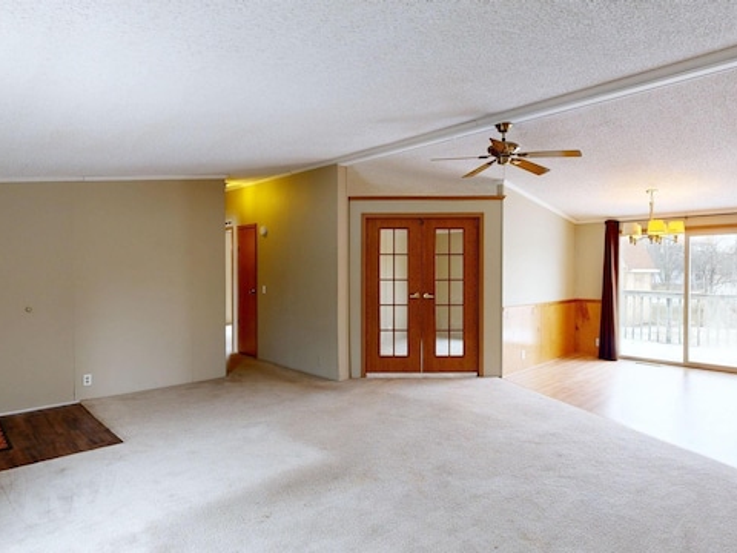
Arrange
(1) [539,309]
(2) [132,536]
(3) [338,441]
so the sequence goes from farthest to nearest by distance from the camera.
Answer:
(1) [539,309] > (3) [338,441] > (2) [132,536]

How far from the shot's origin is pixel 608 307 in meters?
7.97

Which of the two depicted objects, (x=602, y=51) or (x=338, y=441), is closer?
(x=602, y=51)

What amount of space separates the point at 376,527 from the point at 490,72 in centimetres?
256

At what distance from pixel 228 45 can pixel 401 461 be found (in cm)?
274

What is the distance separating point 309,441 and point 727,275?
6.47 m

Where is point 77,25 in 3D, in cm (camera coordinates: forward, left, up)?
(196, 112, 97)

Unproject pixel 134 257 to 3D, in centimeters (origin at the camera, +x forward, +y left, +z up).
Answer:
(541, 249, 20)

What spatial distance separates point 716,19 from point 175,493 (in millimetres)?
3769

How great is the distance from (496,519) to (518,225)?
189 inches

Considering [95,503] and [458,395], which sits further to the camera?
[458,395]

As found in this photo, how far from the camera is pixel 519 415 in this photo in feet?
14.7

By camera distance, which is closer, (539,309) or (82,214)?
(82,214)

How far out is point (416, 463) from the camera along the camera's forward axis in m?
3.43

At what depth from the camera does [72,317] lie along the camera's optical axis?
16.6ft

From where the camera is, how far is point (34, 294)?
4.87m

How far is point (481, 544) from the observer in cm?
244

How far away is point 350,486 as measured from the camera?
10.1 ft

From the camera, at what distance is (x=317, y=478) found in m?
3.20

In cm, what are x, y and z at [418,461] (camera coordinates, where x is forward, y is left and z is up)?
(346, -35, -127)

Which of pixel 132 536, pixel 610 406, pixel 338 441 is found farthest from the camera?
pixel 610 406

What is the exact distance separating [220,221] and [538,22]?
448cm

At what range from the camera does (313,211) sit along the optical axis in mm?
6009
